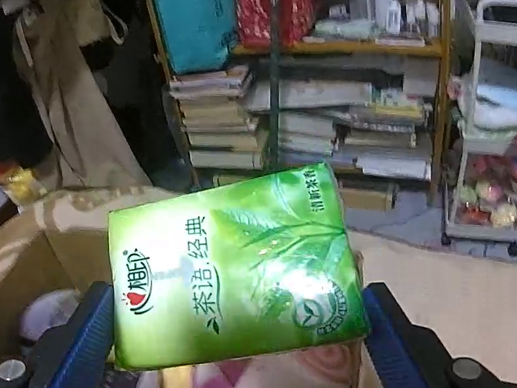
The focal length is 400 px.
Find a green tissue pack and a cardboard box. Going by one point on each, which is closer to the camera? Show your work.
Green tissue pack: pixel (242, 269), depth: about 10.5 cm
Cardboard box: pixel (53, 260), depth: about 30.1 cm
Comparison: 10.5 < 30.1
Closer to the camera: green tissue pack
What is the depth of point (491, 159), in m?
0.917
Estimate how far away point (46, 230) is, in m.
0.290
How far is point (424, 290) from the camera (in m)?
0.324
